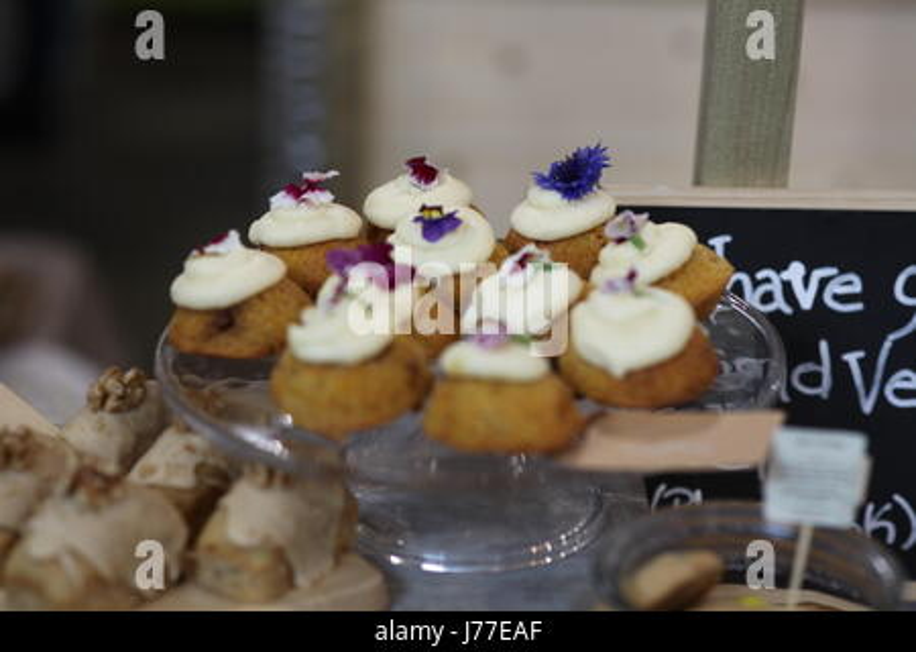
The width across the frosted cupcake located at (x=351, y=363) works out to 6 cm.
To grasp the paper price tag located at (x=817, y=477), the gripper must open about 5 cm.
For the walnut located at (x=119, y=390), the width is 3 cm.
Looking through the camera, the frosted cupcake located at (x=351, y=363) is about 83 cm away.
